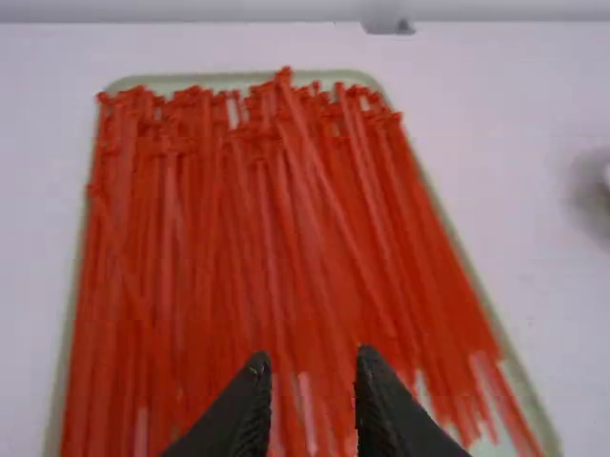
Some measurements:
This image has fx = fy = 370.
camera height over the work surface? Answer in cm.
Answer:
22.7
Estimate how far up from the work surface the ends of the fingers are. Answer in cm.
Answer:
13.0
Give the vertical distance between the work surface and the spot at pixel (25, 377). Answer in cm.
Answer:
0.0
